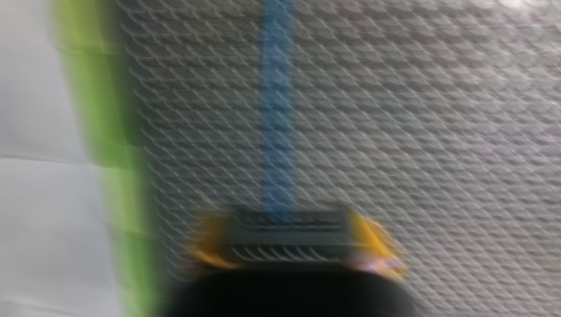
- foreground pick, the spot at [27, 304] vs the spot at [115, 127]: the spot at [115, 127]
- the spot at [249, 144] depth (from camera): 15.5 inches
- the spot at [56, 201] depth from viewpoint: 18.3 inches
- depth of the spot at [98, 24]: 14.3 inches
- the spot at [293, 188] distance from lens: 16.1 inches
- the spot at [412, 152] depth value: 14.9 inches
